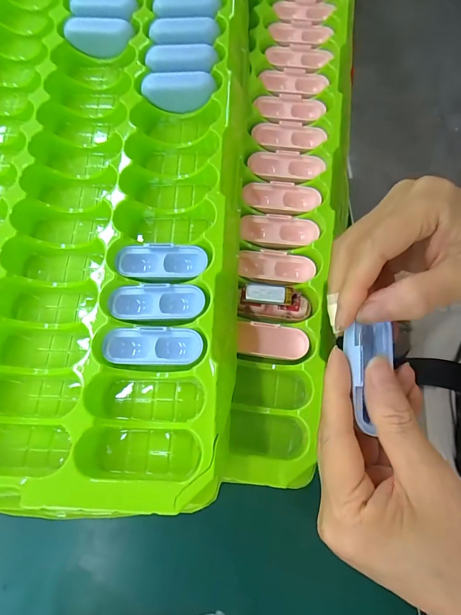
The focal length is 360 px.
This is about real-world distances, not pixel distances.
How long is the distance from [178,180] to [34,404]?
192mm

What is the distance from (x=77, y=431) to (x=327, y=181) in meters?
0.254

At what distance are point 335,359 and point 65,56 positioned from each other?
33.5 centimetres

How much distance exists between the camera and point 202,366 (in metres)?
0.213

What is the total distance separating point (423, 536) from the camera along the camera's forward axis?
140 mm

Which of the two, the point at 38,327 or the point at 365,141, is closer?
the point at 38,327

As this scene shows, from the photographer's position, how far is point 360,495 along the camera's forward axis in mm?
154

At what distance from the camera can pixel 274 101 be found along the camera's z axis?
0.325 metres

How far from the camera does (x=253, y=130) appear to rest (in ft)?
1.047

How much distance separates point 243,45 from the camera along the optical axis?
1.053 ft

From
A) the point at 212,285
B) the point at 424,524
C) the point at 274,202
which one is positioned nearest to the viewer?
the point at 424,524

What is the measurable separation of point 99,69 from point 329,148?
217mm

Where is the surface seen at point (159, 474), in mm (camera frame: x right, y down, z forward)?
(-43, 101, 216)

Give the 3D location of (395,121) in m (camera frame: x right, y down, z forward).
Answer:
(0.568, -0.639, 1.220)

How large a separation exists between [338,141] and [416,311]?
189 mm

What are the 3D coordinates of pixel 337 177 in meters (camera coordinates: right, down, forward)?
(0.088, -0.108, 0.295)

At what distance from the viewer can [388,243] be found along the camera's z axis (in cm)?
17.2

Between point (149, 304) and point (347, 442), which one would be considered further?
point (149, 304)

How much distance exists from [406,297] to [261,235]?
0.144 meters

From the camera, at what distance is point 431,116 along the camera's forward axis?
1223mm

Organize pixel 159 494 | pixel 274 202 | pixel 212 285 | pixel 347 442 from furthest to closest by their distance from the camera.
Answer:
pixel 274 202, pixel 212 285, pixel 159 494, pixel 347 442

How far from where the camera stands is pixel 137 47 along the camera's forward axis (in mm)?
301
